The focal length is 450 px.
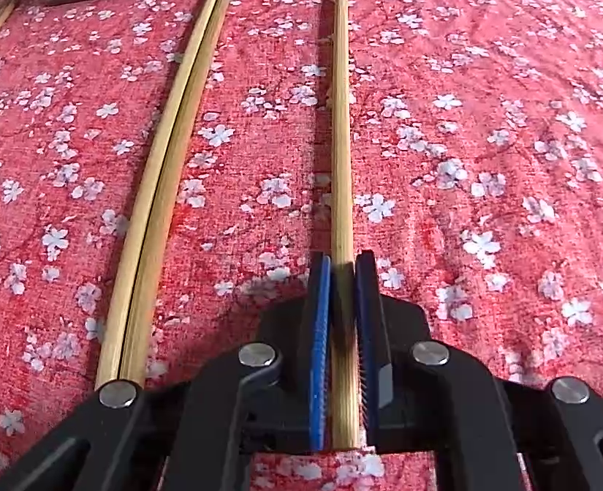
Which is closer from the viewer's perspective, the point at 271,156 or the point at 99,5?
the point at 271,156

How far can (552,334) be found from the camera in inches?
4.69

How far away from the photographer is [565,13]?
0.684ft

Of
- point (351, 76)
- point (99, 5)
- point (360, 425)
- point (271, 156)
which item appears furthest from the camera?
point (99, 5)

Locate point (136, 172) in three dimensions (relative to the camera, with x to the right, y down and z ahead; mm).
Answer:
(-63, -26, 163)

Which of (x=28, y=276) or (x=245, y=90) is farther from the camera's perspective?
(x=245, y=90)

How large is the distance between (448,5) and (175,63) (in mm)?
151

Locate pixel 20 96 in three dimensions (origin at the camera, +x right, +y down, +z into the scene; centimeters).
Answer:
(-15.0, -6.9, 19.5)

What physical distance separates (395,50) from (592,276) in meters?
0.13

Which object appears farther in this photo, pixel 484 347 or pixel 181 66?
pixel 181 66

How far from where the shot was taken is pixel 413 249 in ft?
0.46

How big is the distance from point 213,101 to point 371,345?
0.14 m

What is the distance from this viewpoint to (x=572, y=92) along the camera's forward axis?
171 mm

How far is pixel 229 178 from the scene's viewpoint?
159 mm

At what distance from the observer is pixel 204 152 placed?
167 millimetres

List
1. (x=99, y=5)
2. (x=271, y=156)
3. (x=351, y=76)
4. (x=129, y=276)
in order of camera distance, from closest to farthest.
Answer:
(x=129, y=276)
(x=271, y=156)
(x=351, y=76)
(x=99, y=5)

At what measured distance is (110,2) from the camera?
242 millimetres

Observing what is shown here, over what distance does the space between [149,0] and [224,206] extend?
171 millimetres

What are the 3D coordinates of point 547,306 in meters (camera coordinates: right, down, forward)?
(0.074, 0.022, 0.124)

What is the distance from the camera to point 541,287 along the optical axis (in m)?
0.13

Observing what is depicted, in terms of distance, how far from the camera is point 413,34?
7.84 inches

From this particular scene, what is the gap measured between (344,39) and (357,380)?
152 mm

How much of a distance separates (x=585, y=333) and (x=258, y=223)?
111 millimetres
